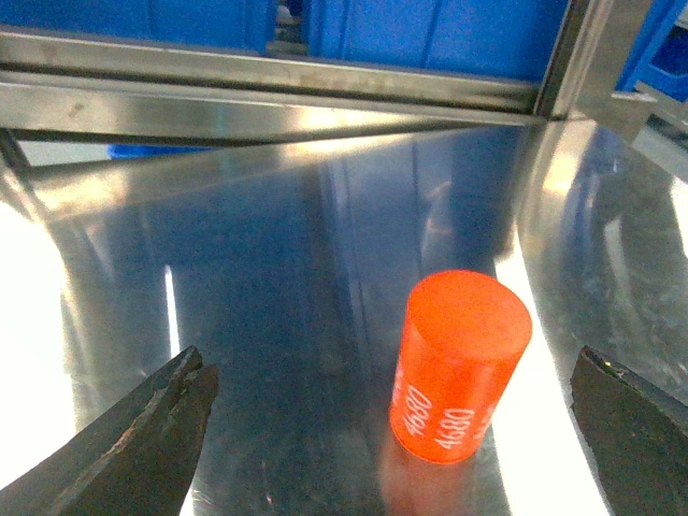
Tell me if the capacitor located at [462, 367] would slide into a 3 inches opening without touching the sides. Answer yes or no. yes
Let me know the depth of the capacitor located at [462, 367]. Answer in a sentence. The capacitor located at [462, 367] sits about 6.1 inches away.
